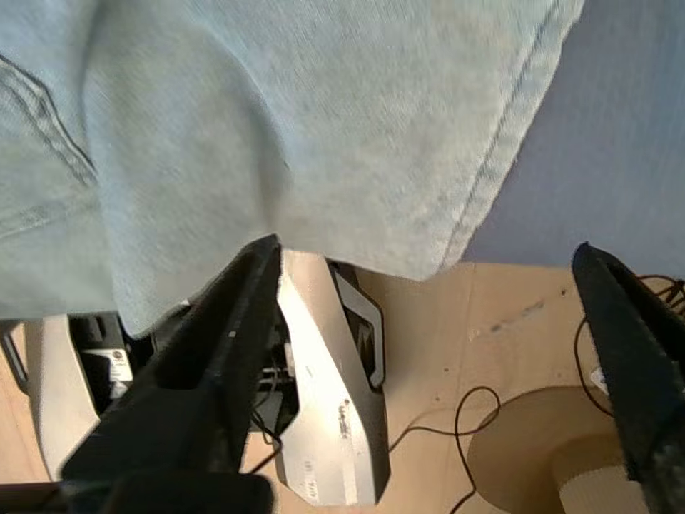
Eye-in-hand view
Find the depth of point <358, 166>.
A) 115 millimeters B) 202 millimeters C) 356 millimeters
B

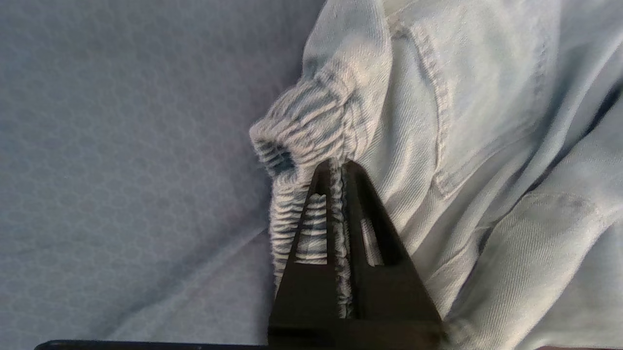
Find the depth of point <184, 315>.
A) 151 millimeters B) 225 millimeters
A

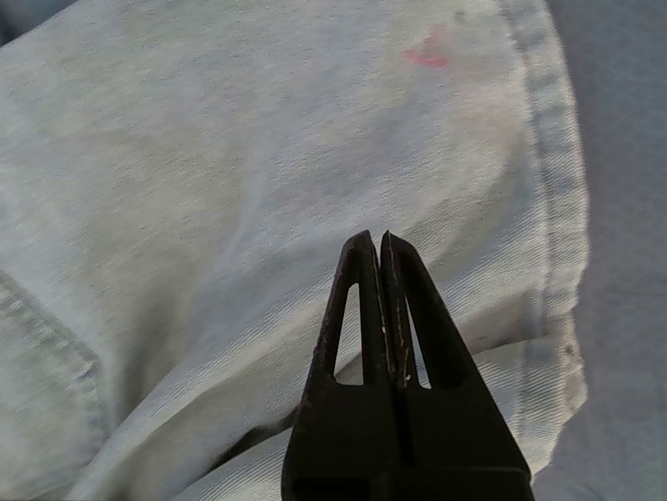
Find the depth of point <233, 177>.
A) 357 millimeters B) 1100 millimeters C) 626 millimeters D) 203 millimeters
D

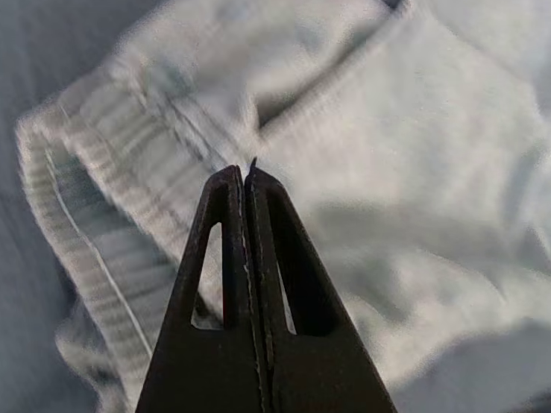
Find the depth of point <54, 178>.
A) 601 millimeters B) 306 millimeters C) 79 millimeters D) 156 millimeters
D

